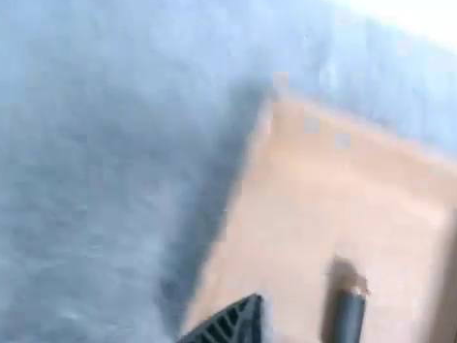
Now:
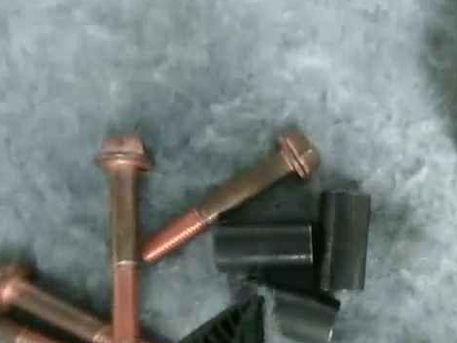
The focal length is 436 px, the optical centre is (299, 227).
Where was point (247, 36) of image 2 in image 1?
[34, 289]
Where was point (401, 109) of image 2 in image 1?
[142, 333]
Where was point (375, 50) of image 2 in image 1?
[124, 294]
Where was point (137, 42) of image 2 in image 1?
out of view
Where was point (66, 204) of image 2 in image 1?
out of view
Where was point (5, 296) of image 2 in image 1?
out of view
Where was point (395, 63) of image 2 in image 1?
[138, 302]
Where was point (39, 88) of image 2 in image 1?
out of view
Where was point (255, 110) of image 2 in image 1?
[38, 341]
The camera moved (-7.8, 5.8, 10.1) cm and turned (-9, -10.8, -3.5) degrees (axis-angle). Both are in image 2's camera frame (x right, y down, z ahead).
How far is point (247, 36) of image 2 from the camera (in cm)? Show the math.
Match in image 1: (34, 289)
Lens distortion: small
Corrected for the turn = (34, 289) rotated by (9, 10.8, 3.5) degrees = (137, 205)
Disparity in y = 205 − 36 = 169 px
Pixels from centre = 205 − 227 = -22 px
Depth = (focal length × move down − pixels from centre × move ahead) ÷ disparity = (436 × 5.8 − (-22) × 10.1) ÷ 169 = (2528.8 − (-222.2)) ÷ 169 = 2751 ÷ 169 = 16.3 cm
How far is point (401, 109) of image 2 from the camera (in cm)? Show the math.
Match in image 1: (142, 333)
Lens distortion: small
Corrected for the turn = (142, 333) rotated by (9, 10.8, 3.5) degrees = (229, 253)
Disparity in x = 229 − 401 = -172 px
Pixels from centre = 229 − 299 = -70 px
Depth = (focal length × move right − pixels from centre × move ahead) ÷ disparity = (436 × (-7.8) − (-70) × 10.1) ÷ (-172) = (-3400.8 − (-707)) ÷ (-172) = -2693.8 ÷ (-172) = 15.7 cm
